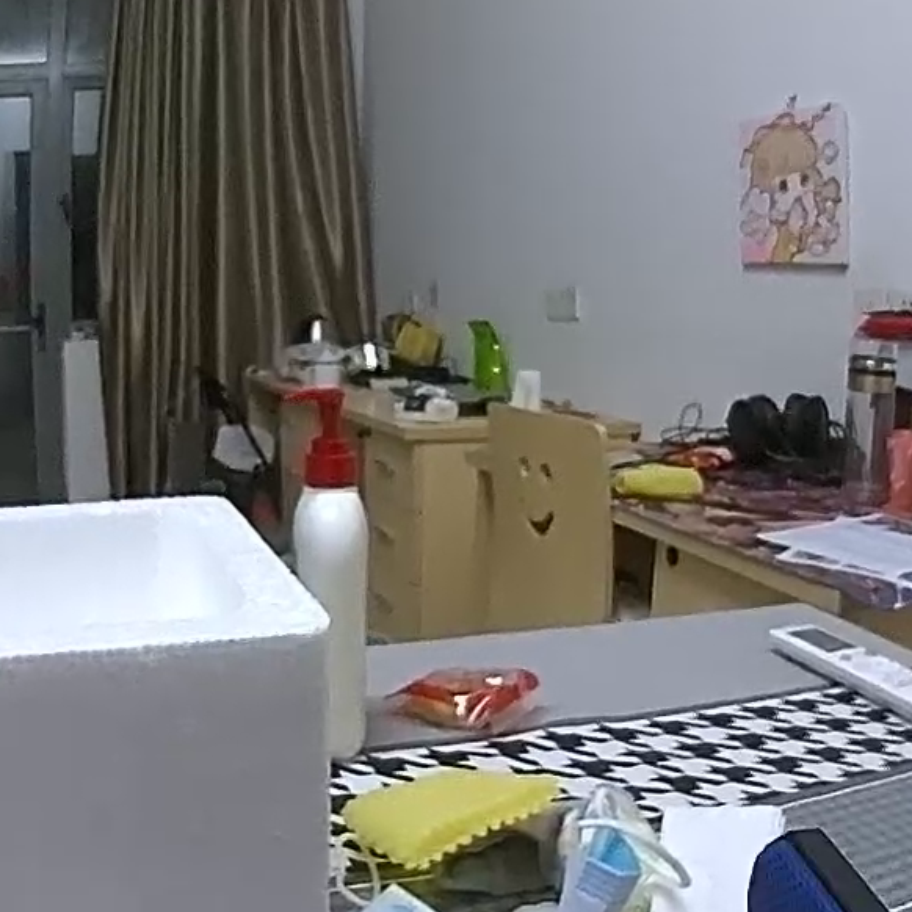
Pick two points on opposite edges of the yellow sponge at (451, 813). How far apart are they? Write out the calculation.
True span ~ 8.2 cm
Opposite edges: (361, 841), (556, 781)
Apparent span = sqrt((556 - 361)**2 + (841 - 781)**2) = 204 px
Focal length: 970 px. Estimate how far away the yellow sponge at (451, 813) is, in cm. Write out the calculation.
Depth = focal length * true span / apparent span = 970 * 8.2 / 204 = 39.0 cm
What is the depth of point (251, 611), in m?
0.249
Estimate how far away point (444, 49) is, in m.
2.964
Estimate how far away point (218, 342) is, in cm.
383.2
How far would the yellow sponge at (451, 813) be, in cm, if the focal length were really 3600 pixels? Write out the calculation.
Depth = focal length * true span / apparent span = 3600 * 8.2 / 204 = 144.7 cm
